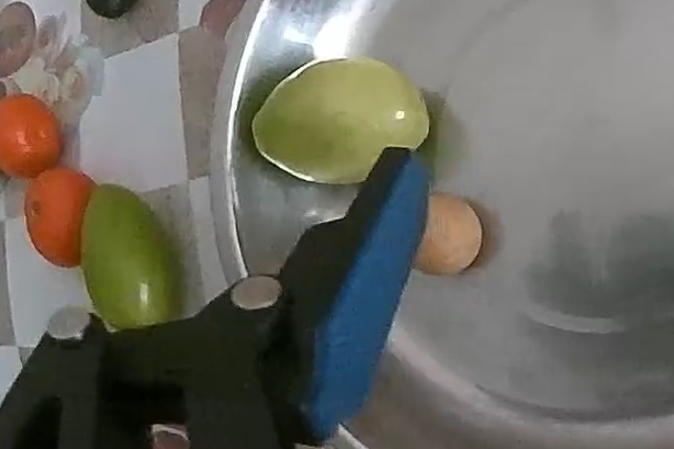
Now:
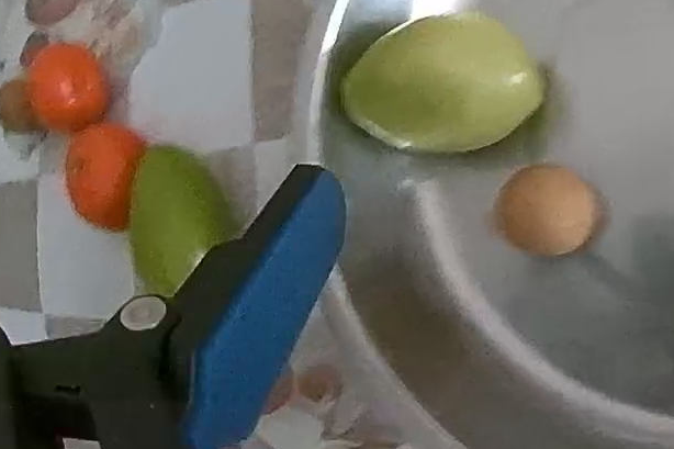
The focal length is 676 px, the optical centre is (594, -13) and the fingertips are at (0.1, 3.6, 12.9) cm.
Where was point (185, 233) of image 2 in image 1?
[130, 264]
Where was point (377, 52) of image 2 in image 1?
[279, 95]
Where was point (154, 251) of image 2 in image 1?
[105, 283]
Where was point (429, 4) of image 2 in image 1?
[327, 48]
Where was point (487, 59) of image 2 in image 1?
[375, 98]
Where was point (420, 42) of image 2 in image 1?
[316, 84]
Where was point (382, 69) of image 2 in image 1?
[283, 111]
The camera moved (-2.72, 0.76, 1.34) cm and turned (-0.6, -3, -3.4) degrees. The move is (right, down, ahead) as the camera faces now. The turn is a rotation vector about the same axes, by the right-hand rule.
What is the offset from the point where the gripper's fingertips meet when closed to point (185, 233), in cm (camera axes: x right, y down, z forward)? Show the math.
Same point in image 1: (130, 264)
Lens distortion: too large to triangulate
Depth ≈ 16.8 cm
Right of the camera ≈ -12.4 cm
Down from the camera ≈ 7.5 cm
From the fingertips = (right, down, depth) - fingertips = (-12.4, 7.5, 16.8) - (0.1, 3.6, 12.9) = (-12.5, 3.9, 3.9) cm
If I closed now, would that point be between the fingertips? no
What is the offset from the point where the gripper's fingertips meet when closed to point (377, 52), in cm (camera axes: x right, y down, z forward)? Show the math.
Same point in image 1: (279, 95)
Lens distortion: too large to triangulate
Depth ≈ 17.7 cm
Right of the camera ≈ -5.9 cm
Down from the camera ≈ 1.8 cm
From the fingertips = (right, down, depth) - fingertips = (-5.9, 1.8, 17.7) - (0.1, 3.6, 12.9) = (-6.0, -1.8, 4.8) cm
If I closed now, would that point be between the fingertips? no
